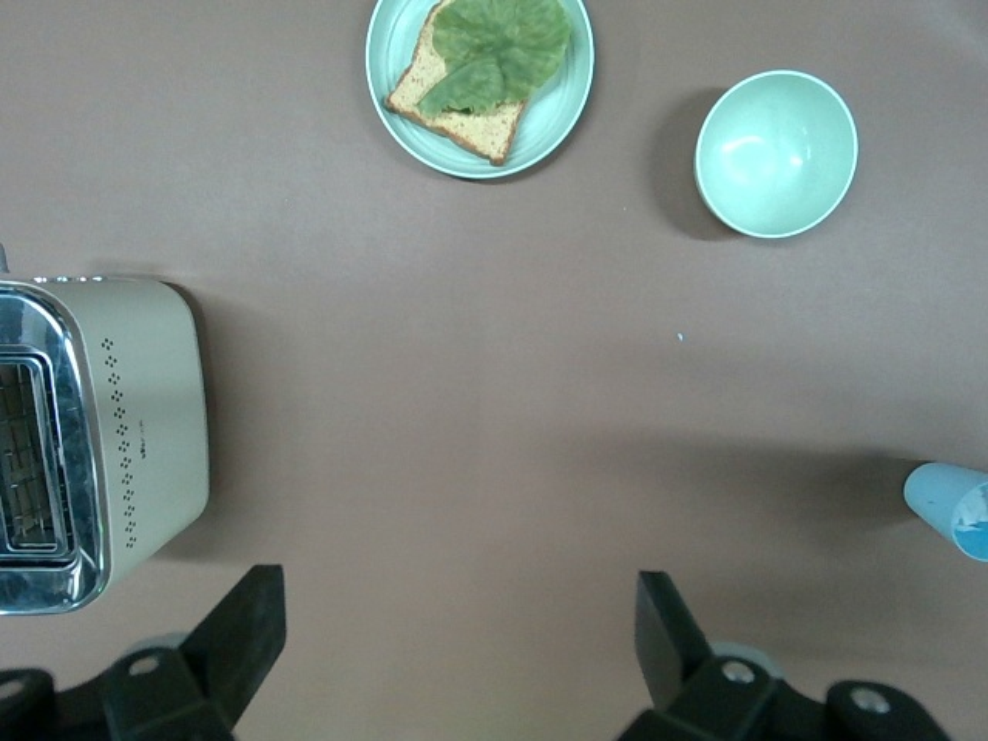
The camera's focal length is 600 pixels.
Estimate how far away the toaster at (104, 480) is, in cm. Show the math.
Real size: about 24.9 cm
Opposite edges: (104, 277), (104, 590)
Apparent size = 590 - 277 = 313 px
Distance = focal length * real size / apparent size = 600 * 24.9 / 313 = 47.7 cm
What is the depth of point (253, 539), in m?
0.623
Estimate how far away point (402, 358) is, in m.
0.587
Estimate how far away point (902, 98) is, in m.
0.536
